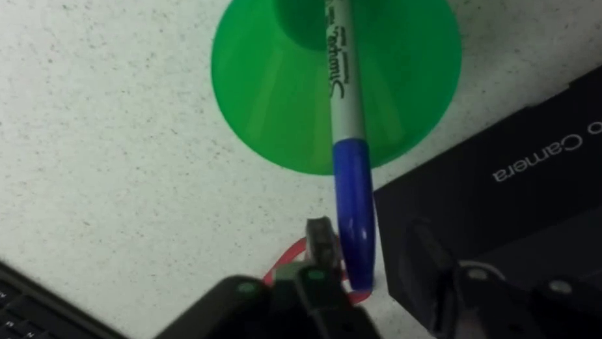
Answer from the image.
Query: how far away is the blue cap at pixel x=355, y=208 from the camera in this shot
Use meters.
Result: Approximately 0.154m.
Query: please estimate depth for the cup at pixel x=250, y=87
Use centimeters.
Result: Approximately 17.7cm.
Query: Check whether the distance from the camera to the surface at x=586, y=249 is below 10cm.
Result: Nope.
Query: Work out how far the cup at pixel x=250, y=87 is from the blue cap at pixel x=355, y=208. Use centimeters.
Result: Approximately 6.1cm.
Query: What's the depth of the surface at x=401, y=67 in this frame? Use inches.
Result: Approximately 7.0in.
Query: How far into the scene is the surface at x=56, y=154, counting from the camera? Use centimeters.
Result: Approximately 27.1cm.
